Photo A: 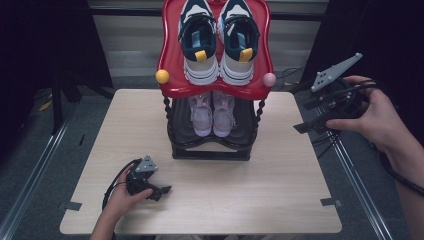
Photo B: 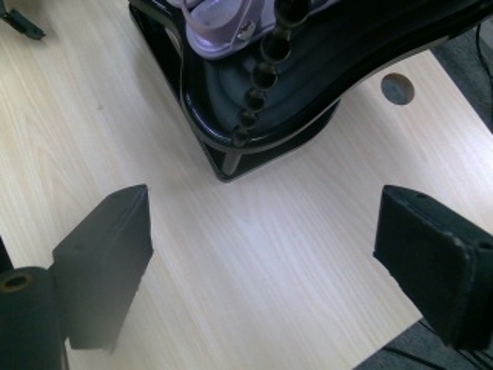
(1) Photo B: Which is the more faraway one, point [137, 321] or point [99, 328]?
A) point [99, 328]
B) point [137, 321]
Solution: B
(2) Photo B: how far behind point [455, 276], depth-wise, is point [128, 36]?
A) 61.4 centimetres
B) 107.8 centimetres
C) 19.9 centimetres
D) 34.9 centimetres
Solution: D
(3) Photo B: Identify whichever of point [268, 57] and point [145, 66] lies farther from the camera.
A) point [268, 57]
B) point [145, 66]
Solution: B
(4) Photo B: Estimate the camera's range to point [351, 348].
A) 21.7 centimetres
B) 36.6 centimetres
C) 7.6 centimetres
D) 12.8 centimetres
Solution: B
